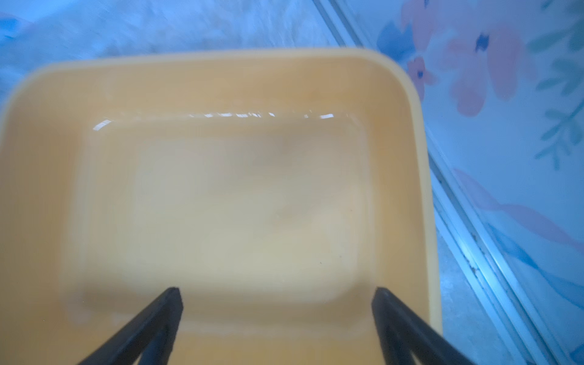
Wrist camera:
The actual distance between the surface at (101, 160) and the surface at (480, 109) is close to 16.1 inches.
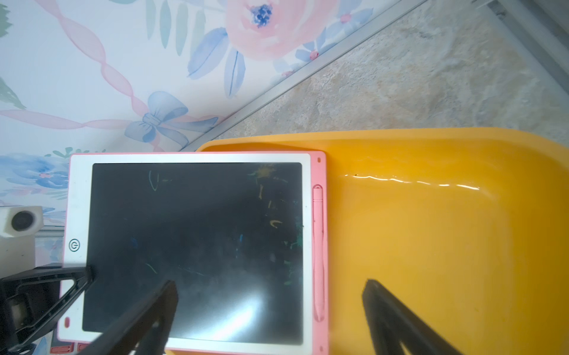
The actual distance between the surface at (93, 91) and the surface at (81, 184) is close to 7.1 inches.
